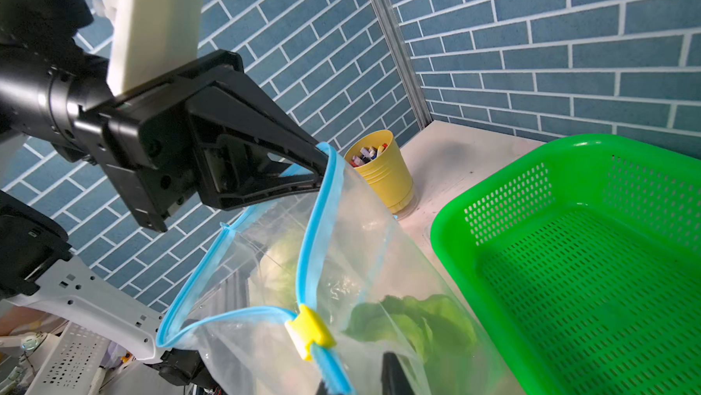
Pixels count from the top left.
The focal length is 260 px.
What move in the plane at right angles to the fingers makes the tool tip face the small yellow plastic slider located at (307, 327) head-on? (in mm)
17 mm left, 17 mm up

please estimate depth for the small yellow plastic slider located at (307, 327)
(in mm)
88 mm

